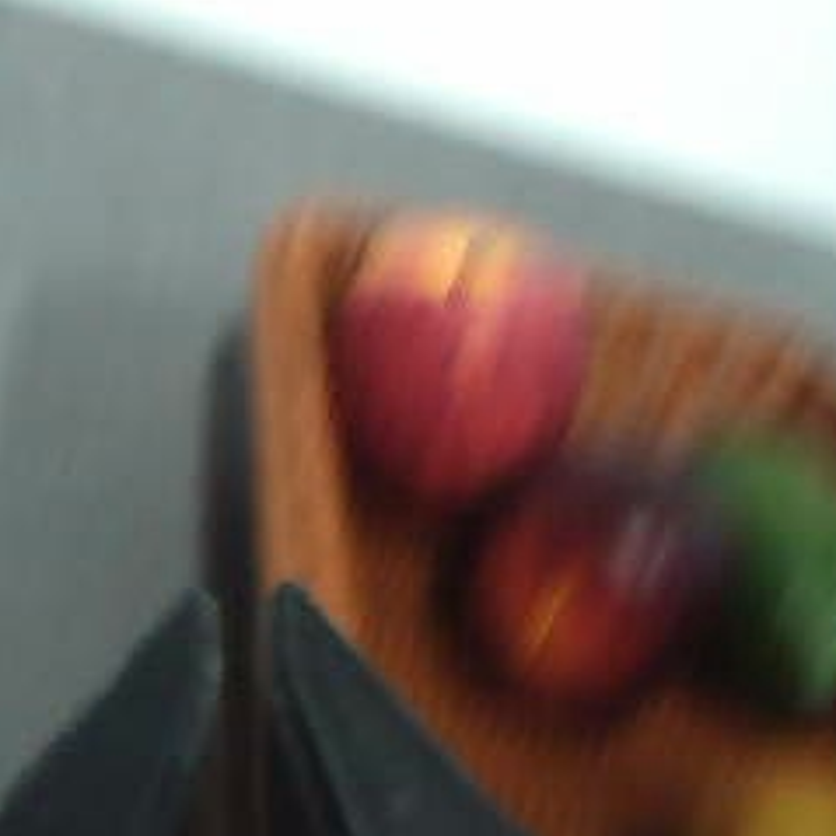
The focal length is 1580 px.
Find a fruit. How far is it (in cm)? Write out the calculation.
Position in the image: (813, 533)
Opposite edges: (782, 435), (825, 708)
Size in pixels = sqrt((825 - 782)^2 + (708 - 435)^2) = 276 px
Physical size ≈ 7.3 cm
Distance = focal length * physical size / size in pixels = 1580 * 7.3 / 276 = 41.8 cm
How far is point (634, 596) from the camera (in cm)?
35.3
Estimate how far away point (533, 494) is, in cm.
37.1
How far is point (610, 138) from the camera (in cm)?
77.5
